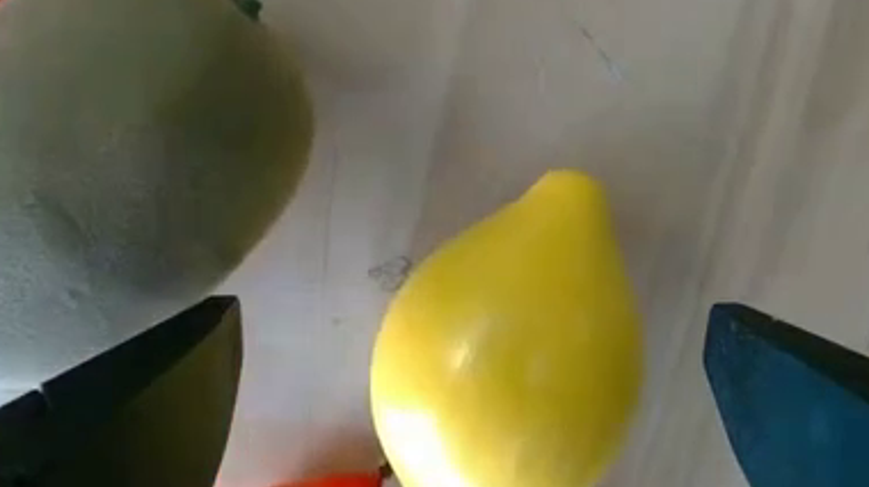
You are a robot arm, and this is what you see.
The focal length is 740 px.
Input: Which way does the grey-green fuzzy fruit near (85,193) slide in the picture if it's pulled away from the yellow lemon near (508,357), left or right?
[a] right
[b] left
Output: b
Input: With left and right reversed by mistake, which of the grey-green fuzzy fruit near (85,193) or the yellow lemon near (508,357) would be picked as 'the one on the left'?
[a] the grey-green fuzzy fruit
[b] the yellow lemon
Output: b
